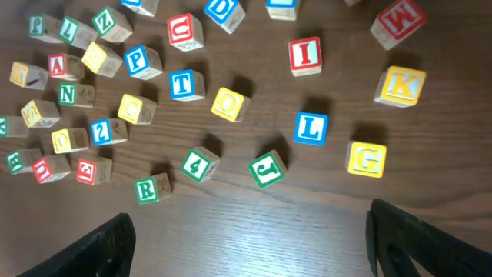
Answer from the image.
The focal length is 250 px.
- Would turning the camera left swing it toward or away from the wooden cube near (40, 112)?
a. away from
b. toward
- b
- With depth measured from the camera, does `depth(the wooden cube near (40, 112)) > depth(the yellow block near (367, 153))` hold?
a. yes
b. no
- a
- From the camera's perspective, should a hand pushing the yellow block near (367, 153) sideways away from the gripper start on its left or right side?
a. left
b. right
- a
